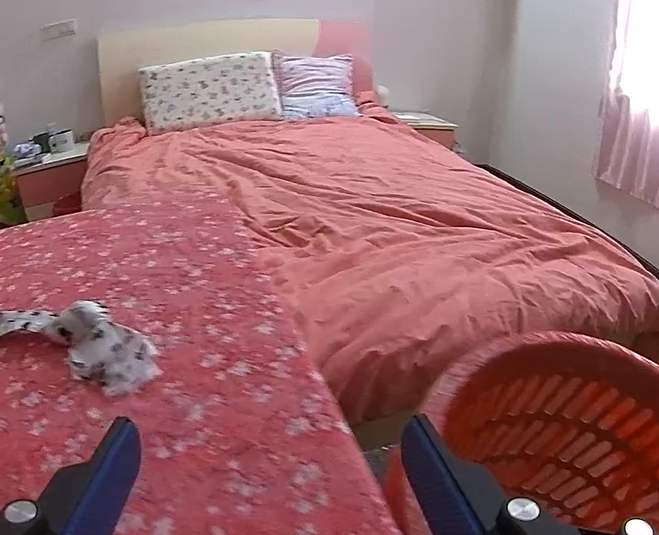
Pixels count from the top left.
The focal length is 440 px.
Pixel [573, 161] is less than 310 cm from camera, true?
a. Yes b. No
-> a. Yes
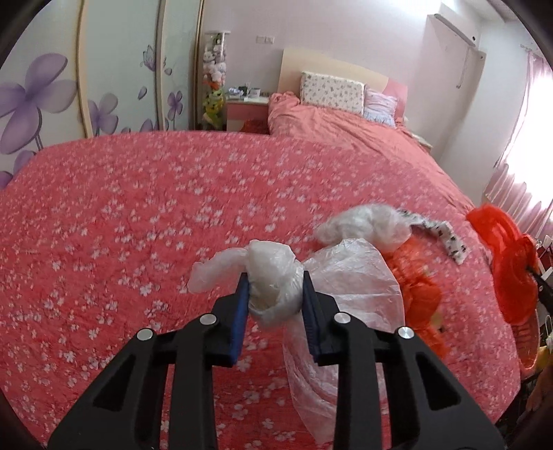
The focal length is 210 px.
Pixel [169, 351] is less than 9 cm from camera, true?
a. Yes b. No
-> a. Yes
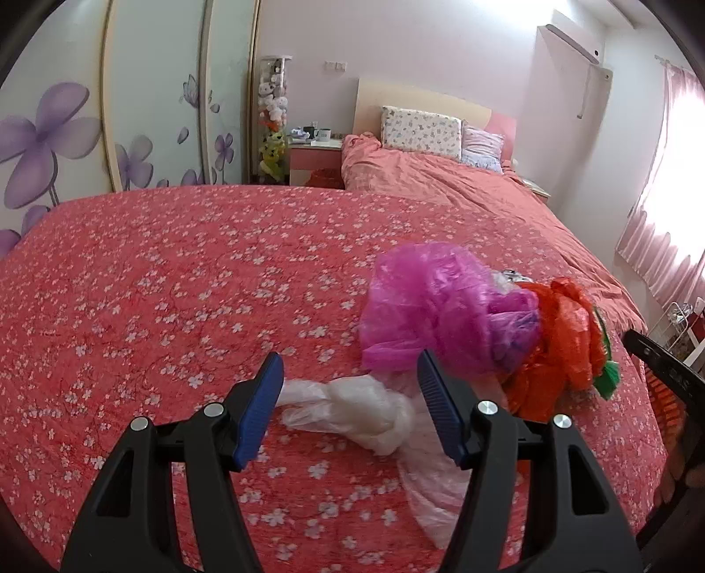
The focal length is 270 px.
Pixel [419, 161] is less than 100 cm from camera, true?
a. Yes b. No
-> b. No
